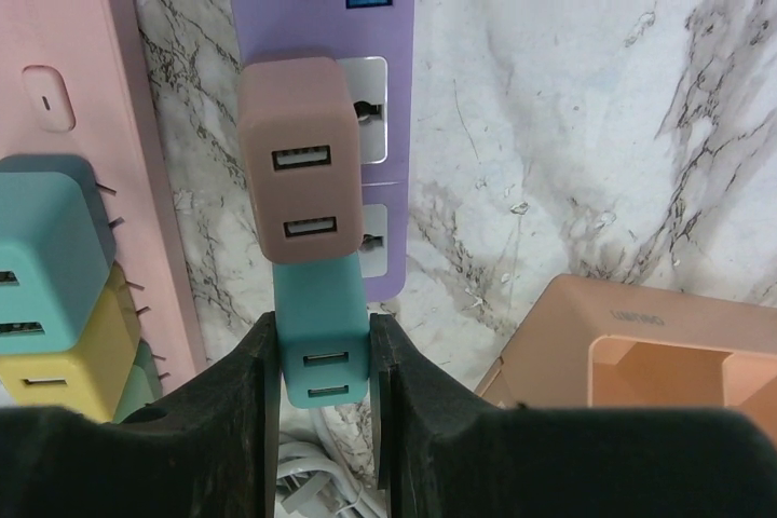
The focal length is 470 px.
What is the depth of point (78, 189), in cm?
13.4
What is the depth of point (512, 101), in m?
0.177
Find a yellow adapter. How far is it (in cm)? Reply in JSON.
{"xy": [73, 378], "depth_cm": 14.0}
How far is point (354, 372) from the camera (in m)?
0.134
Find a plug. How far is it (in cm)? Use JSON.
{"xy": [299, 119], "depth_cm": 9.7}
